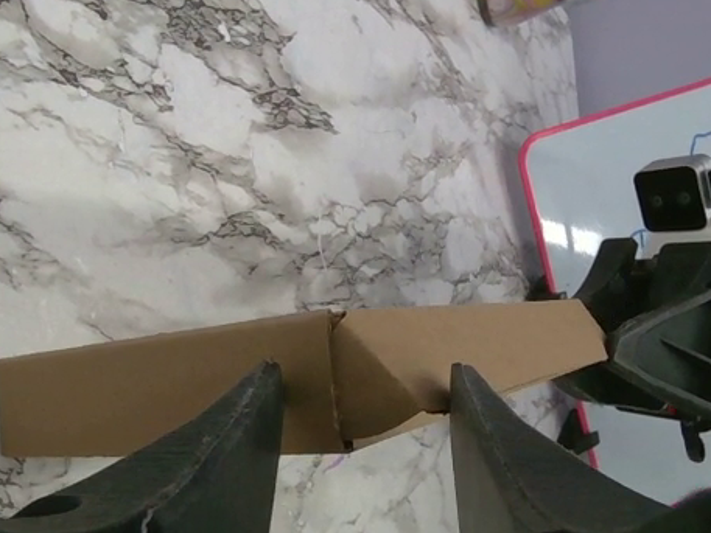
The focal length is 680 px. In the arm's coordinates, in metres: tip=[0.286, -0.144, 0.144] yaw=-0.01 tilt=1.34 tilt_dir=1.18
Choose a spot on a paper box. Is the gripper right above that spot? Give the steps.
Paper box: at (95, 400)
Spot straight below the gripper: (363, 377)
Error right in the picture ≈ -0.004 m
Error up in the picture ≈ -0.001 m
Picture right, in the arm's axes = (cos(yaw), sin(yaw)) = (cos(-0.01), sin(-0.01)) = (1.000, -0.010)
Picture up, in the arm's axes = (-sin(yaw), cos(yaw)) = (0.010, 1.000)
Move = error right × picture right + error up × picture up = -0.004 × (1.000, -0.010) + (-0.001) × (0.010, 1.000) = (-0.004, -0.001) m
Target = tip + move = (0.286, -0.144) + (-0.004, -0.001) = (0.282, -0.145) m
Distance to move = √((-0.004)² + (-0.001)²) = 0.004 m
Lined up (within 0.02 m)? 0.004 < 0.02, so yes
